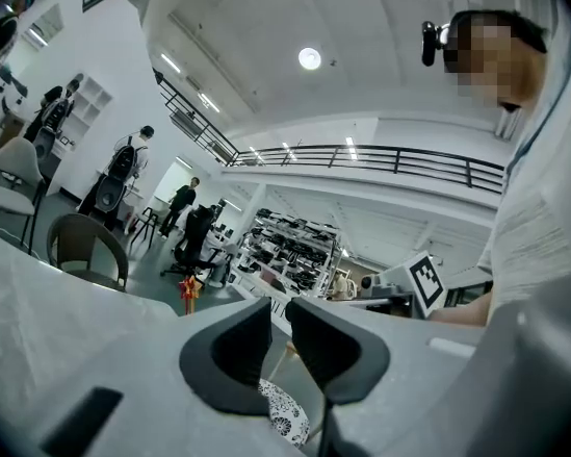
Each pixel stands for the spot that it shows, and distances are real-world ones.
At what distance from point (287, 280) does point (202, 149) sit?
4.68 metres

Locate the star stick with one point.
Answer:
(190, 288)

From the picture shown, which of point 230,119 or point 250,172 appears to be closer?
point 250,172

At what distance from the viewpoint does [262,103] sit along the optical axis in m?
4.91

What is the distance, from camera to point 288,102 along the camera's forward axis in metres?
4.48

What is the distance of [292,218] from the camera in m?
3.08

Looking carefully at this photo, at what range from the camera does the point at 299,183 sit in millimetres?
3148

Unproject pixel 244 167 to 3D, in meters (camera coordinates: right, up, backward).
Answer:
(-1.186, 1.793, -4.317)

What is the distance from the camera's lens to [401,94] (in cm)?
250.3

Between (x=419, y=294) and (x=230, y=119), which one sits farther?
(x=230, y=119)

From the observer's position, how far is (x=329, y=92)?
3.59 m

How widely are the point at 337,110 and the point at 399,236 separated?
4.01m

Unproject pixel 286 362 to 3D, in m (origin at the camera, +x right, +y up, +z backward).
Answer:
(0.007, -0.675, -0.659)

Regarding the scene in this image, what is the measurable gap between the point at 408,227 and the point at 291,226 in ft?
8.36

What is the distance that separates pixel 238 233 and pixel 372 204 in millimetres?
2733

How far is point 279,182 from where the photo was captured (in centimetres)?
346.7

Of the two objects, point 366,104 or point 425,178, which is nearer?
point 425,178

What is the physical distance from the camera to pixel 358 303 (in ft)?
0.49
